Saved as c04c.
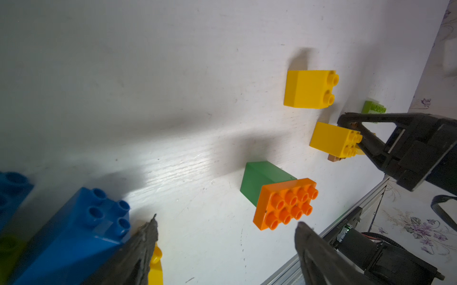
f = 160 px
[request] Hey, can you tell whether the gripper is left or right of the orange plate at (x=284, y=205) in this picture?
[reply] Left.
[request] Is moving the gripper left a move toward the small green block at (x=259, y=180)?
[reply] No.
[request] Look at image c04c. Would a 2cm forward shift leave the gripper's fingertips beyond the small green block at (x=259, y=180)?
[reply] No.
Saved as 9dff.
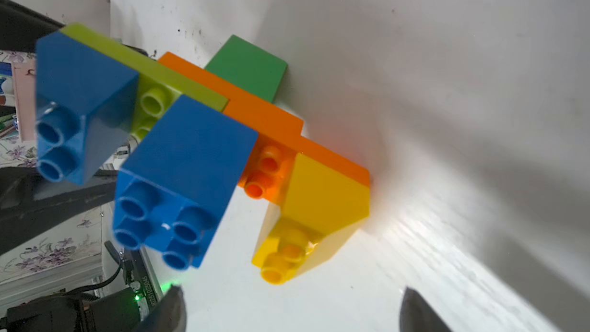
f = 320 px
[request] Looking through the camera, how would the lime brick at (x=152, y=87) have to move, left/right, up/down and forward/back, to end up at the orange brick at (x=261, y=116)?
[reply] Right by 4cm, then down by 1cm, then forward by 0cm.
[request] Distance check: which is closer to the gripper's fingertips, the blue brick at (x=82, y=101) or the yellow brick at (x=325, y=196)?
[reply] The yellow brick.
